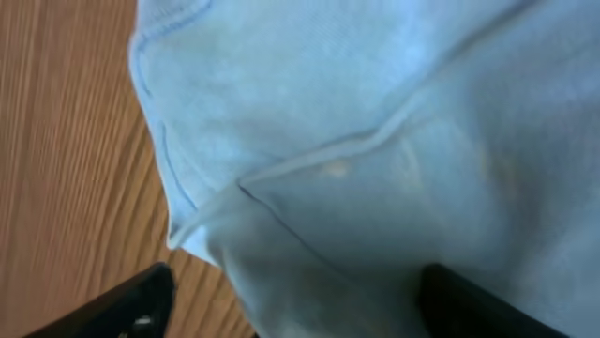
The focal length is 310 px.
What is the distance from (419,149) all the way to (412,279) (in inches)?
1.65

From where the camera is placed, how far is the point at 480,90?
0.280 ft

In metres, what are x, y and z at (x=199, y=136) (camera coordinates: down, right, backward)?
(-0.013, -0.040, -0.124)

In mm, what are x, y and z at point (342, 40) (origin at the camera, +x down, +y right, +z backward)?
(-41, 15, -99)

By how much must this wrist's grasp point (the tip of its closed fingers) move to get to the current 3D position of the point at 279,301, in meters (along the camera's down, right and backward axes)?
(0.017, -0.007, -0.023)

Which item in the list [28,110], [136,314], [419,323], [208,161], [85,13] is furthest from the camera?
[28,110]

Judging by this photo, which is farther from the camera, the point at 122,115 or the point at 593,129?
the point at 122,115

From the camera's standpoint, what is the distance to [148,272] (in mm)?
82

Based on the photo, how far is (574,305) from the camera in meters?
0.08

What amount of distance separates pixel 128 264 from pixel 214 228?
0.08 meters

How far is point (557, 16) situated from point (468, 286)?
0.07 meters

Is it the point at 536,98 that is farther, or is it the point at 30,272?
the point at 30,272

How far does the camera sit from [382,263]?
0.330ft

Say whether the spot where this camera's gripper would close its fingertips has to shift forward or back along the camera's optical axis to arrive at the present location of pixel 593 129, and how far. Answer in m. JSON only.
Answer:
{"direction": "back", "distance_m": 0.018}

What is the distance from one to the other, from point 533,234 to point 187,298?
150 millimetres

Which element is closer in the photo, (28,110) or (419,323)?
(419,323)

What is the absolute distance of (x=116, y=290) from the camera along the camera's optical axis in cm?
7.0

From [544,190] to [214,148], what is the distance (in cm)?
10.9

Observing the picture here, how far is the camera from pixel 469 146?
3.52 inches

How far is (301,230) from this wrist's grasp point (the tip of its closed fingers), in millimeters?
20

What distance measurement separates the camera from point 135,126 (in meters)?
0.15

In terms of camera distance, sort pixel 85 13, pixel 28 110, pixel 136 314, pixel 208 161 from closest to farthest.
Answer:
pixel 136 314
pixel 208 161
pixel 85 13
pixel 28 110

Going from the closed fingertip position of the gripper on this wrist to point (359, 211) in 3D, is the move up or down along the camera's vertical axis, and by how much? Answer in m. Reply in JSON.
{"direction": "up", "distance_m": 0.020}

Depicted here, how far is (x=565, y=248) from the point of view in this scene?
83 mm

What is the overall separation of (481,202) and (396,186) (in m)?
0.03

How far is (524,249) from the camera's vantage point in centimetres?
8.8

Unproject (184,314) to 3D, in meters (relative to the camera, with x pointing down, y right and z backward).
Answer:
(0.077, -0.060, -0.159)
